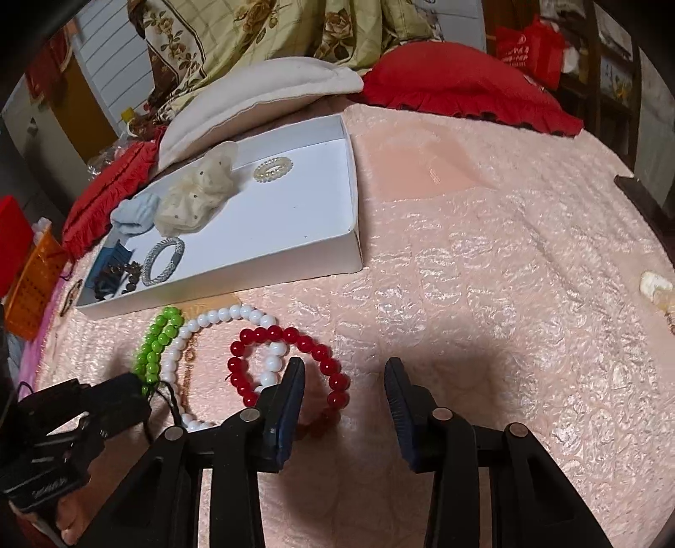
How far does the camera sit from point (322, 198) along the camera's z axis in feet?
0.679

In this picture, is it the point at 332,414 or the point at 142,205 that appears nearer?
the point at 332,414

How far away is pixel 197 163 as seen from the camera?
27.4cm

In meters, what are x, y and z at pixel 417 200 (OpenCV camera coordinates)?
(0.059, -0.076, 0.182)

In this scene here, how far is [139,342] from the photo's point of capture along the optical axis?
173 mm

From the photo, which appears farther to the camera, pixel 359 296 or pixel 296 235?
pixel 296 235

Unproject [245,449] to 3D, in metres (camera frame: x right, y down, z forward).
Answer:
(-0.027, 0.043, 0.063)

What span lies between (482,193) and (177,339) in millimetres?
257

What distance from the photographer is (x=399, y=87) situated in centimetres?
29.0

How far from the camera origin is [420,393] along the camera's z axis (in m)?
0.090

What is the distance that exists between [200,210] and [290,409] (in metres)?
0.214

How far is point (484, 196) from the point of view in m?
0.172

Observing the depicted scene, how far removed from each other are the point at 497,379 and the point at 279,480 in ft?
0.395

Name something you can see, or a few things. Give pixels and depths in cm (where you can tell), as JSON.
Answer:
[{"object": "red bead bracelet", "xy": [291, 337]}, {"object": "orange basket", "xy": [34, 278]}, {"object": "pearl coil", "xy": [273, 169], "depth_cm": 24.9}, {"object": "tray", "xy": [350, 236], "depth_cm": 13.6}]

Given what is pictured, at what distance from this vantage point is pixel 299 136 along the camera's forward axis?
26.0 cm

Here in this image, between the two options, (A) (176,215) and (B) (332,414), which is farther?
(A) (176,215)

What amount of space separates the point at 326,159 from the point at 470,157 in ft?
0.479

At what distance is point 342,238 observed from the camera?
136mm
